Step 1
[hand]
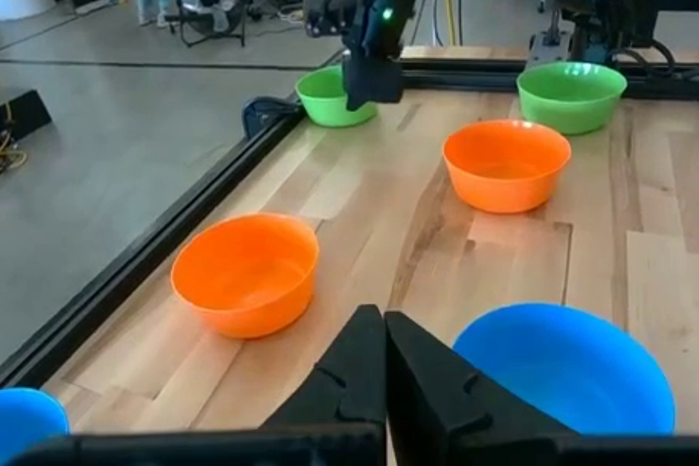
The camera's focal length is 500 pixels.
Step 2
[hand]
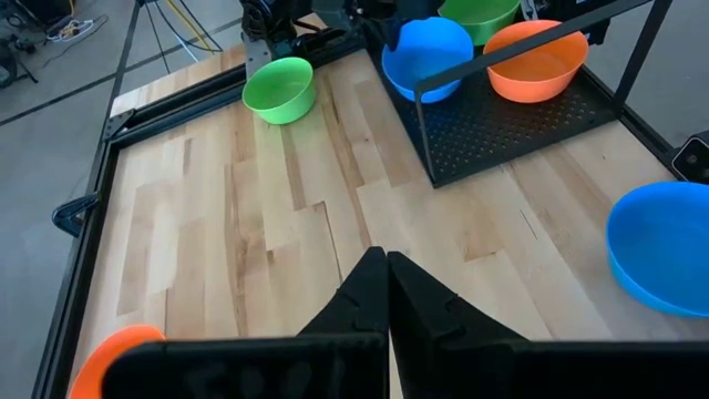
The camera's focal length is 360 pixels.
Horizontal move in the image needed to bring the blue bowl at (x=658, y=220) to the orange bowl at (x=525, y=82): left.
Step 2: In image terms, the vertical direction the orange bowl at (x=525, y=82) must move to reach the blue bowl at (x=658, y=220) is down.
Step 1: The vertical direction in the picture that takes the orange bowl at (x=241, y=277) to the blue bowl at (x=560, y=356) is down.
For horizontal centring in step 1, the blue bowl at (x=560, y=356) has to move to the left.
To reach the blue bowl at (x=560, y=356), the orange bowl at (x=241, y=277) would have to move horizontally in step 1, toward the right.
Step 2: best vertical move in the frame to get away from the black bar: down
